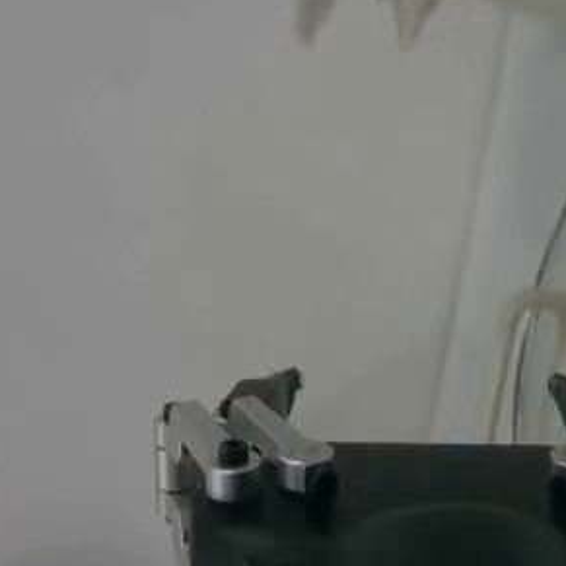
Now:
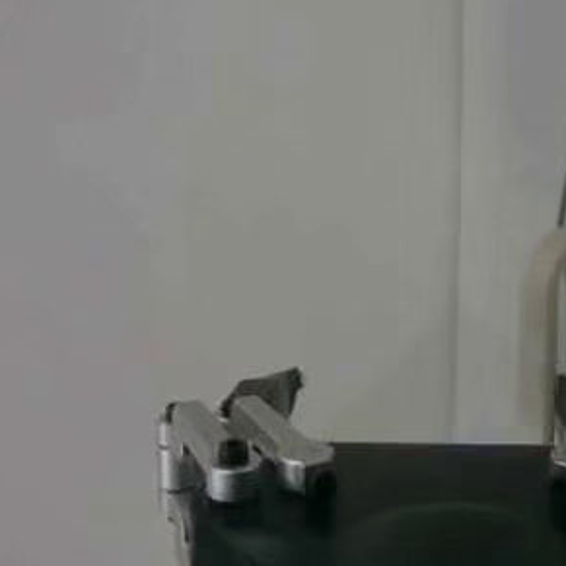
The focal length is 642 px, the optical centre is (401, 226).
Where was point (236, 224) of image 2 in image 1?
[274, 225]
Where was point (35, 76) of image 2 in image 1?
[127, 75]
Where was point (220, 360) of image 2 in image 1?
[243, 338]
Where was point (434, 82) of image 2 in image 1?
[461, 131]
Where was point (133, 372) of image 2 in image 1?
[168, 336]
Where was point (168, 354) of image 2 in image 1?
[199, 326]
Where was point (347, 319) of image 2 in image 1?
[355, 320]
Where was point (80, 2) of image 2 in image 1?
[174, 19]
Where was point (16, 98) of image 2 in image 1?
[108, 91]
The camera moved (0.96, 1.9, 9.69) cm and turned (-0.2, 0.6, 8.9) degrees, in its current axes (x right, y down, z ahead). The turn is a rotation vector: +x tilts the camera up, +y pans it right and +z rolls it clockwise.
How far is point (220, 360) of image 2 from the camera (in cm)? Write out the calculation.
In image 1: (243, 338)
Lens distortion: small
With the camera's turn undone = (243, 338) rotated by (0.2, -0.6, -8.9) degrees = (255, 360)
Parallax in x = 255 - 220 = 35 px
Pixels from centre = 255 - 401 = -146 px
Depth = (focal length * move right - pixels from centre * move ahead) / parallax = (642 * 0.96 - (-146) * 9.69) / 35 = (616.32 - (-1414.74)) / 35 = 2031.06 / 35 = 58.0 cm
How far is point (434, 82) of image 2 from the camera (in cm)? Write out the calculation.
In image 1: (461, 131)
Lens distortion: small
With the camera's turn undone = (461, 131) rotated by (0.2, -0.6, -8.9) degrees = (439, 121)
Parallax in y = 121 - 82 = 39 px
Pixels from centre = 121 - 226 = -105 px
Depth = (focal length * move down - pixels from centre * move ahead) / parallax = (642 * 1.9 - (-105) * 9.69) / 39 = (1219.8 - (-1017.45)) / 39 = 2237.25 / 39 = 57.4 cm
